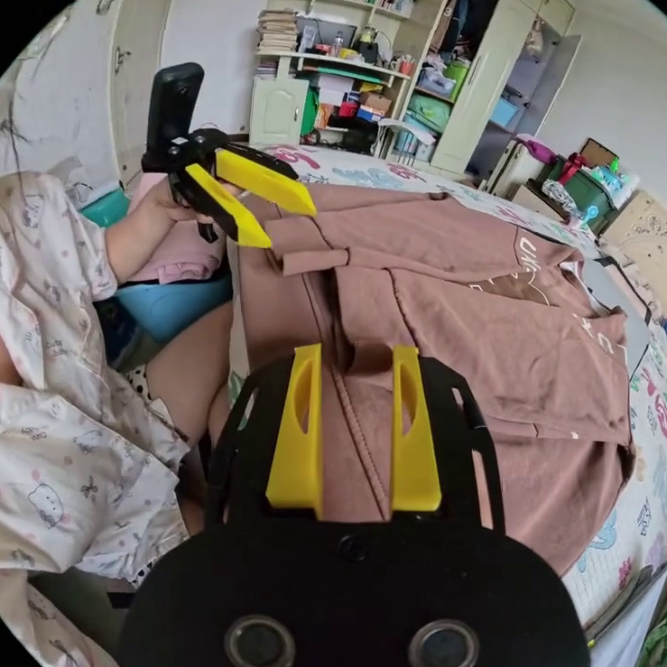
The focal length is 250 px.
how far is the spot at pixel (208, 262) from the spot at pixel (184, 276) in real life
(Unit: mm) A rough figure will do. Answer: 102
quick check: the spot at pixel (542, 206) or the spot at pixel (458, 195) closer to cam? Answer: spot at pixel (458, 195)
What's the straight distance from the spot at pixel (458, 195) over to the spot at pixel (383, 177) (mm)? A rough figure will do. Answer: 336
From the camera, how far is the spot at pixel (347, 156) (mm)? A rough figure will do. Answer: 798
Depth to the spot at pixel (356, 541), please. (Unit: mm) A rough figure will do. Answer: 43
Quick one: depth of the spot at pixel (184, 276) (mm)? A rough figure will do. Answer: 671
